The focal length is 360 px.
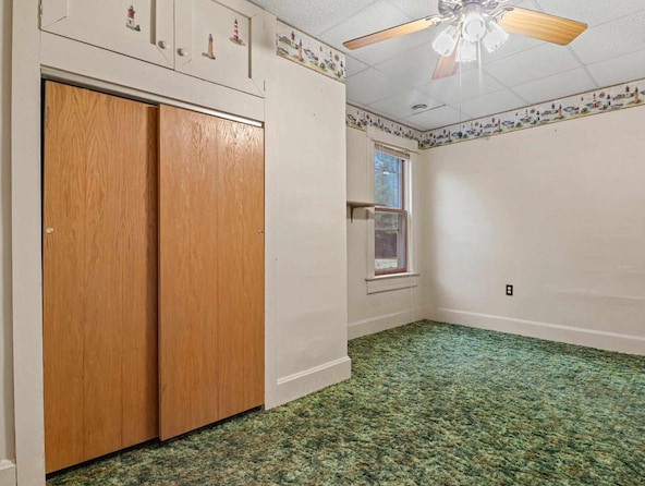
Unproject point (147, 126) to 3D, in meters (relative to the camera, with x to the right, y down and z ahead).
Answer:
(-0.91, -0.60, 1.88)

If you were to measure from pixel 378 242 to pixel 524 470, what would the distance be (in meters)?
2.93

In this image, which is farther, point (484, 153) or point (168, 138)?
point (484, 153)

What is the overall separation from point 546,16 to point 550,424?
2.19 metres

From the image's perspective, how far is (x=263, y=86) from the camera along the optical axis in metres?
2.26

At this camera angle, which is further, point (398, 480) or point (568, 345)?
point (568, 345)

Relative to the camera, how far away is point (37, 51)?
1.54 metres

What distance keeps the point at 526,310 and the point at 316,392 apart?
2.73 meters

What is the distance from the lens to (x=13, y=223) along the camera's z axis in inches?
59.1

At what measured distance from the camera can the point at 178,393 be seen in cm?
192

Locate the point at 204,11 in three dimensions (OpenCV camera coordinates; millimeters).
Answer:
(-664, -1303, 2021)

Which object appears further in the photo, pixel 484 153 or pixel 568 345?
pixel 484 153

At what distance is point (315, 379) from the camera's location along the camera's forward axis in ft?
8.30

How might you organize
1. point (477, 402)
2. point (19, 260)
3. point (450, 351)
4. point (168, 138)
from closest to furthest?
point (19, 260) < point (168, 138) < point (477, 402) < point (450, 351)

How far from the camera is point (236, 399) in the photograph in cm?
215

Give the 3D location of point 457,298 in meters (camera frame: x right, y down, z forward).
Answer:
(1.72, 0.70, 4.49)

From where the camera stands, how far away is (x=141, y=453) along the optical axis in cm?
181

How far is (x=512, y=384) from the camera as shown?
2616 millimetres

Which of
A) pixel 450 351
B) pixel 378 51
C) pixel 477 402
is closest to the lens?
pixel 477 402

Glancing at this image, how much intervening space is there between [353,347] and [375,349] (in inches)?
8.7

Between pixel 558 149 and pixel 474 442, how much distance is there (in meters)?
3.21

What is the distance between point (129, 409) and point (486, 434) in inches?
75.0

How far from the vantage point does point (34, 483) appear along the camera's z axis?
1532 mm
